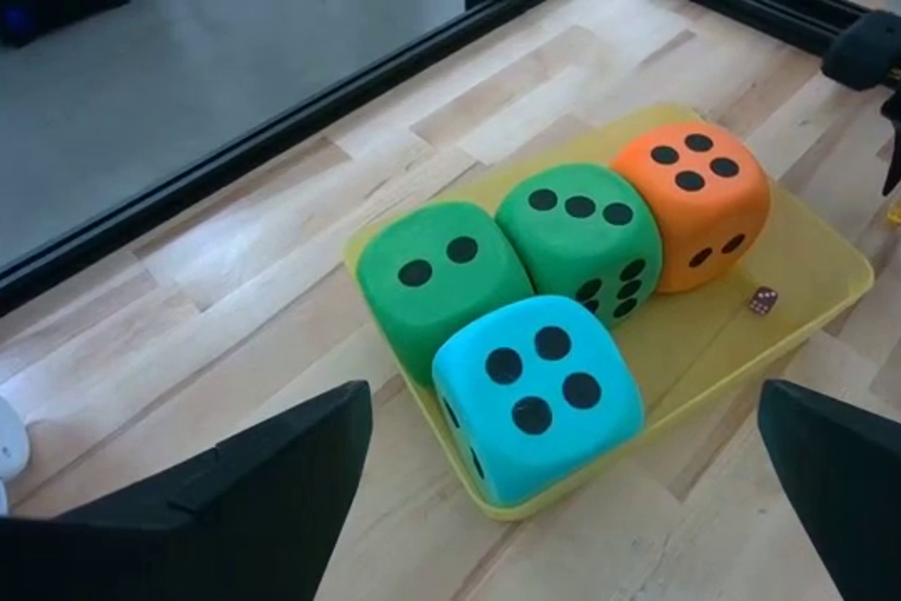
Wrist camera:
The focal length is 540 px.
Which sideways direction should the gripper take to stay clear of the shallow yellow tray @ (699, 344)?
left
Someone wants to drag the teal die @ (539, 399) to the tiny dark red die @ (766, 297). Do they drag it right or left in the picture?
right
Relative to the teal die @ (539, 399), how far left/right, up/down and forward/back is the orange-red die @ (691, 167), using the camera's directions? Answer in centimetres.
right by 9.2, up by 12.2, forward by 8.3
